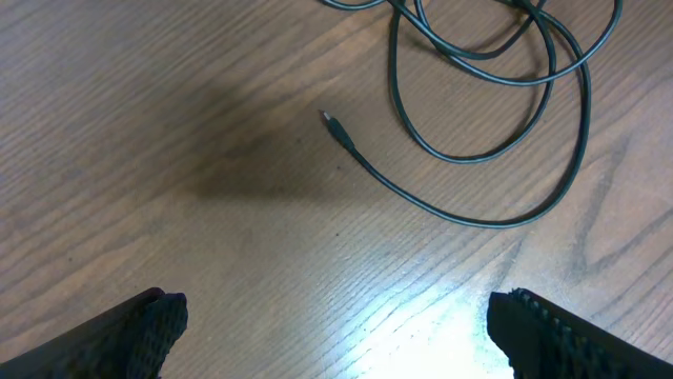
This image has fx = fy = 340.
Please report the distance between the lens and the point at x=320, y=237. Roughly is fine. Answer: 25 cm
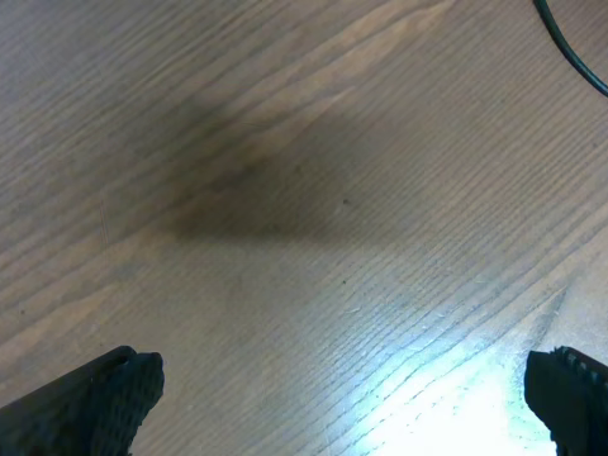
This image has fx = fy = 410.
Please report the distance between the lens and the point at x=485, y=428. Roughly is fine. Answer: 23 cm
